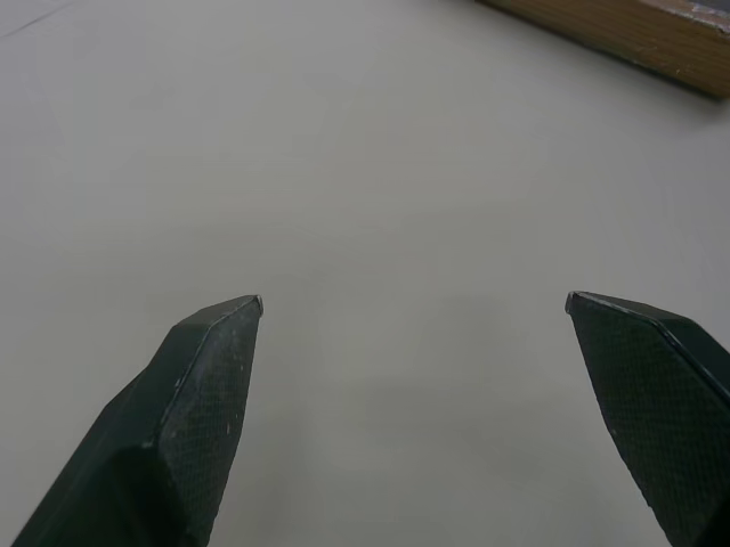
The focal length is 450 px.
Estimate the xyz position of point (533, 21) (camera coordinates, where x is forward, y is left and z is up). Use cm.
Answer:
(21.1, -8.0, 12.1)

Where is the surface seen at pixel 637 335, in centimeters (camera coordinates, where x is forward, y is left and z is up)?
(7.5, -4.6, -1.0)

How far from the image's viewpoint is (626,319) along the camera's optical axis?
0.256 ft

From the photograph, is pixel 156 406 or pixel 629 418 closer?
pixel 156 406

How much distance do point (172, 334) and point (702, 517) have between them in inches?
3.24

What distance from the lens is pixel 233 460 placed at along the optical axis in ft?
0.262

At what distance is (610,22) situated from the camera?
189 mm

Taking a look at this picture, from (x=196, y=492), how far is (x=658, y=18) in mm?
226

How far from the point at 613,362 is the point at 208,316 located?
0.075 m

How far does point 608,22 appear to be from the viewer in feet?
0.623

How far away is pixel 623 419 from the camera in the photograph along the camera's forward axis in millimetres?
81

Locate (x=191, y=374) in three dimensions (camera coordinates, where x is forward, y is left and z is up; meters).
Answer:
(0.063, 0.025, -0.014)

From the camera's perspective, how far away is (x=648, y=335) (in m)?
0.072

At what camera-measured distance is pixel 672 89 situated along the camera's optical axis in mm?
187

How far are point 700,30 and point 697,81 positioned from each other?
19mm

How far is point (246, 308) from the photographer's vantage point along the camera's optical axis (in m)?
0.093

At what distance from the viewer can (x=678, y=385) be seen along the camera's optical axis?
6.6 cm
